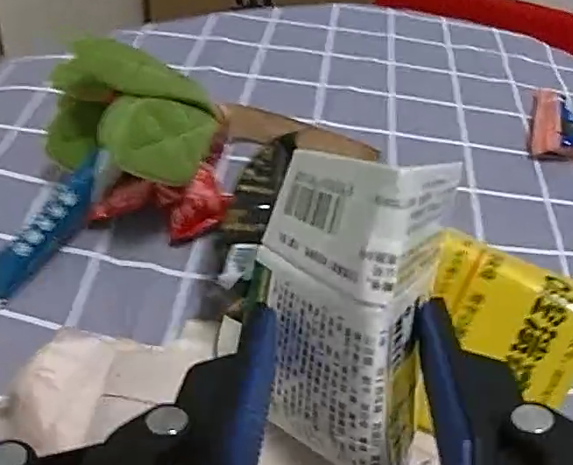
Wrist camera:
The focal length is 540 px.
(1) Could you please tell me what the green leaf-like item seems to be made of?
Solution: It seems to be made of soft, stitched fabric.
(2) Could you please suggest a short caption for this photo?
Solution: Gripper reaching for a printed packet
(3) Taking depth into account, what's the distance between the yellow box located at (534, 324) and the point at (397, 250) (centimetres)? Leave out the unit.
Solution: 6.6
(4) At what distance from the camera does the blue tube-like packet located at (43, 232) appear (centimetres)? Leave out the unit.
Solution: 19.1
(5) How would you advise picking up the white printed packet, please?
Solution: Grip its sides gently to avoid crushing it
